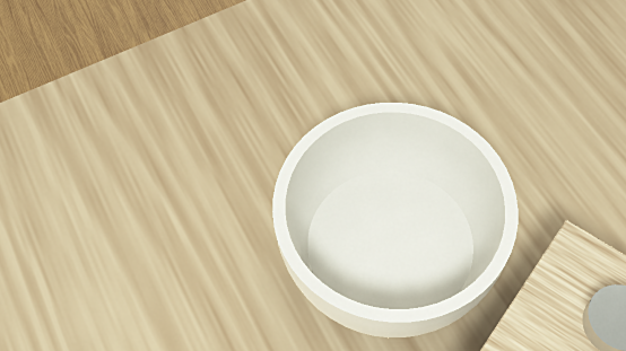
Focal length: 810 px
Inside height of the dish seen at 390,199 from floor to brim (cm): 3.7 cm
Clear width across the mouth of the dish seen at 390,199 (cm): 8.4 cm
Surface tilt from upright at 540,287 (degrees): 90°
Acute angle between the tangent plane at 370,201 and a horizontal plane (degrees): 0°
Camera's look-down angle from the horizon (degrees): 61°
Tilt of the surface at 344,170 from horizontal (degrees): 68°
